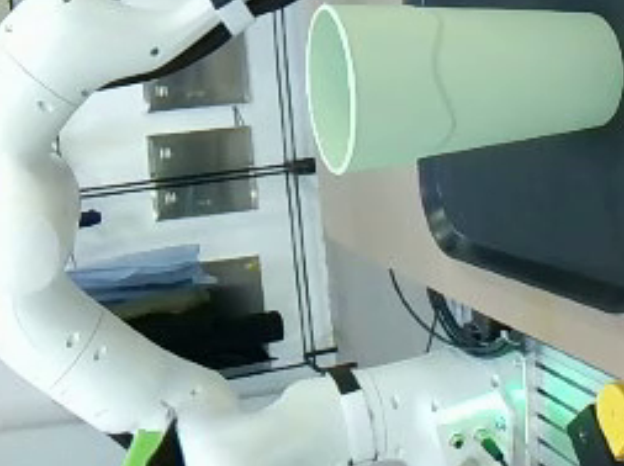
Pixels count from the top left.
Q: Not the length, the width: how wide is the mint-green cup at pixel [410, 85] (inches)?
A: Close to 2.8 inches.
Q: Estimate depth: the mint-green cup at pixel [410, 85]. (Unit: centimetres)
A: Its depth is about 42.6 centimetres.
